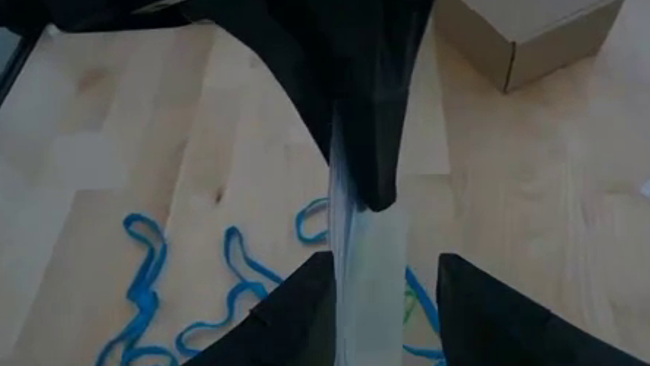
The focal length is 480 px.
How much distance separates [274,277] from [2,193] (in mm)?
256

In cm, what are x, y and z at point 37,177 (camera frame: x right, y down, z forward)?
(-24.5, -0.4, 40.9)

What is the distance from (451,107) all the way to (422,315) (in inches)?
7.03

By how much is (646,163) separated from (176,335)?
35.0 centimetres

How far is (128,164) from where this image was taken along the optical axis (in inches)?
15.90

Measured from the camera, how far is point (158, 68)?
1.546 feet

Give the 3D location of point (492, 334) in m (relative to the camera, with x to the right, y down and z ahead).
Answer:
(0.025, 0.022, 0.069)

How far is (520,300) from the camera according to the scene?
0.077m

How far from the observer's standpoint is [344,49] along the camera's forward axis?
0.130 m

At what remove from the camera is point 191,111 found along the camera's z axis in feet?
1.410

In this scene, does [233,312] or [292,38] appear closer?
[292,38]

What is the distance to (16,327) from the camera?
0.331 metres

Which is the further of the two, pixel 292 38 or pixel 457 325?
pixel 292 38

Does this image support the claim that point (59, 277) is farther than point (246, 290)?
Yes

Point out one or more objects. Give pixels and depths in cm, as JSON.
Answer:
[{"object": "small cardboard box", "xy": [530, 9], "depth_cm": 36.8}]

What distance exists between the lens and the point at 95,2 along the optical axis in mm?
151

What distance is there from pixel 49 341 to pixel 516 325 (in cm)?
34.3

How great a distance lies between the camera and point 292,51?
0.138m
